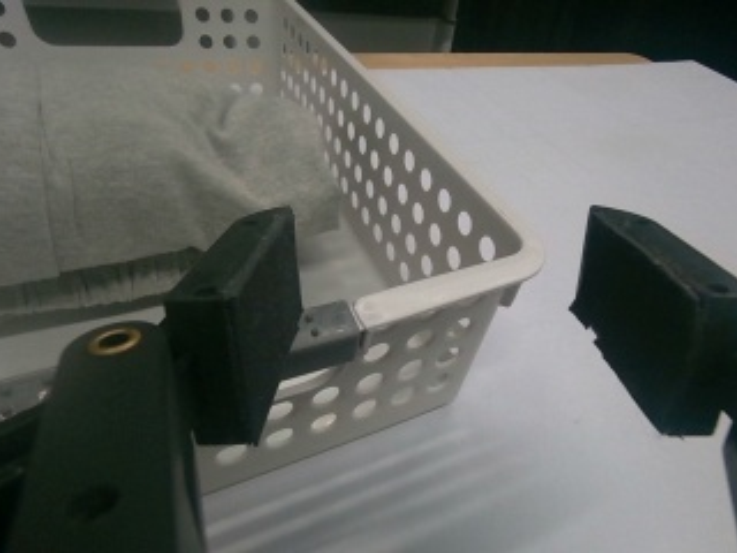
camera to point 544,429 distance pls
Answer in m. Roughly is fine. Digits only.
0.19
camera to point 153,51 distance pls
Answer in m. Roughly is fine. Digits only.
0.32
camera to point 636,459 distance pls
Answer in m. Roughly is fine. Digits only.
0.19
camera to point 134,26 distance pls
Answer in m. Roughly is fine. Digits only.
0.33
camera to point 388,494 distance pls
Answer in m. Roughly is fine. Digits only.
0.17
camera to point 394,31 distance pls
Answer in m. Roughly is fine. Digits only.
1.74
